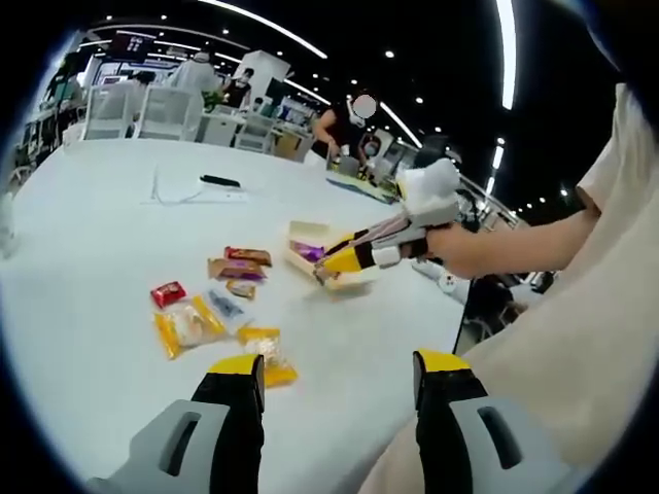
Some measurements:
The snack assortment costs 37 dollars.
### As seen in the photo, which lies farther from the camera: the surface at (146, 251) or the surface at (505, 182)? Tell me briefly.
The surface at (505, 182) is deeper.

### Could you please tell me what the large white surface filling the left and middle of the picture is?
A white table

### Please report the distance between the lens and the container seen at (305, 233). Report lengths in m. Tell me briefly.
Somewhere near 0.494 m.

### Estimate how far from the lens the surface at (300, 120) is. Report lengths in m. Tell me briefly.
Looks like 4.622 m.

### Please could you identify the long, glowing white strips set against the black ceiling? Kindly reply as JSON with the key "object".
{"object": "ceiling lights"}

### In the actual world, the surface at (300, 120) is how far from the container seen at (305, 233)? Report lengths in m. Tell me briefly.
Around 5.271 m.

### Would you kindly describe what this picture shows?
A wide-angle view shows a person using a hand-held gripper at a small open box on a white table with several wrapped snacks, in a busy room with other people in the background.

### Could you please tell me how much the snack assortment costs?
The snack assortment costs 37 dollars.

